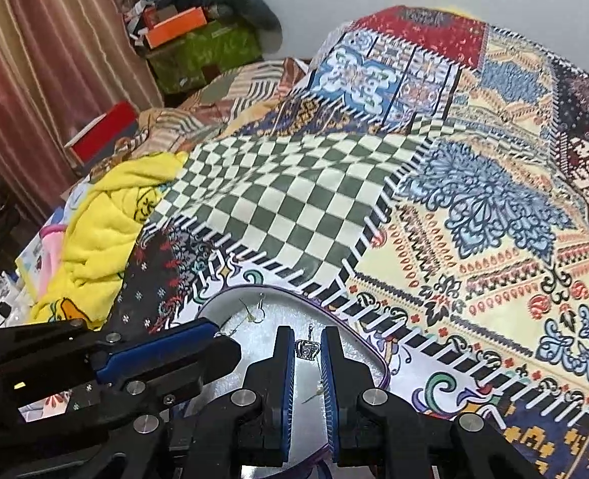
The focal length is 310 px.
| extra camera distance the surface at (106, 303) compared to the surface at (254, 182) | 11.4 centimeters |
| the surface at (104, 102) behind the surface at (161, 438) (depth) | 131.1 centimeters |
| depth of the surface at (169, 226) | 23.2 centimeters |
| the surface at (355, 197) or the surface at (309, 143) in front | the surface at (355, 197) |
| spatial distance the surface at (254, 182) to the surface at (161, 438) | 18.7 centimeters |
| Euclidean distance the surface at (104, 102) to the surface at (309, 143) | 169.0 centimeters |
